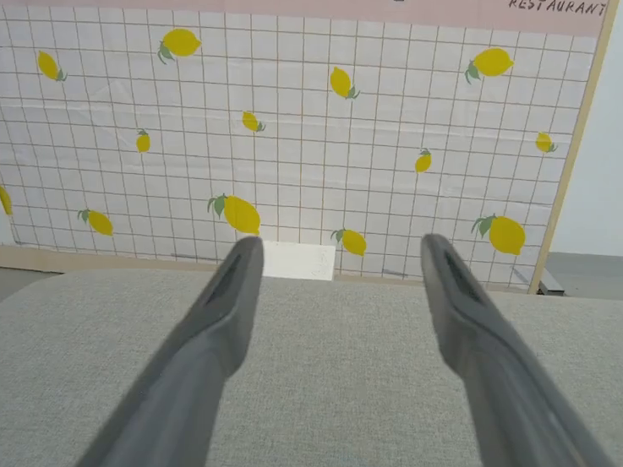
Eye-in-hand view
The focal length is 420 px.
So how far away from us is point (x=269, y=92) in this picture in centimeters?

82.9 cm

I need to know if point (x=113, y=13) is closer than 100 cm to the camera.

yep

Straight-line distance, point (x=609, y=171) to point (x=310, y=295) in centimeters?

96.7 cm

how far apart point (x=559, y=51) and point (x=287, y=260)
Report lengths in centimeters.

67.0 cm

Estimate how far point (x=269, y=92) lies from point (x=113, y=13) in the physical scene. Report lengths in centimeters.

33.1 cm

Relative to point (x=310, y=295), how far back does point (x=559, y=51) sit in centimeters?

31.8 cm

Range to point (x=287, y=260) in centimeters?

90.6 cm

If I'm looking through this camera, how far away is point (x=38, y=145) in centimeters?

93.2 cm

